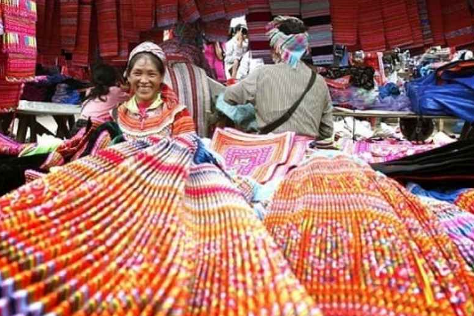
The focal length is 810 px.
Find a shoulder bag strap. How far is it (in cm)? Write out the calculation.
Pixel: (290, 110)
Endpoints: (266, 133), (317, 74)
Apparent size = √((317 − 266)² + (133 − 74)²) = 78 px
True size ≈ 42.5 cm
Distance = focal length × true size / apparent size = 810 × 42.5 / 78 = 441.3 cm
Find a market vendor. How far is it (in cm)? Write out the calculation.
Pixel: (287, 86)
Endpoints: (274, 20), (297, 133)
Apparent size = √((297 − 274)² + (133 − 20)²) = 115 px
True size ≈ 64.3 cm
Distance = focal length × true size / apparent size = 810 × 64.3 / 115 = 452.9 cm
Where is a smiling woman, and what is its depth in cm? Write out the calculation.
Pixel: (151, 98)
Endpoints: (140, 44), (159, 135)
Apparent size = √((159 − 140)² + (135 − 44)²) = 93 px
True size ≈ 50.6 cm
Distance = focal length × true size / apparent size = 810 × 50.6 / 93 = 440.7 cm
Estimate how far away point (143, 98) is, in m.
4.381
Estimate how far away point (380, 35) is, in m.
5.002
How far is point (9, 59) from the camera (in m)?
3.956
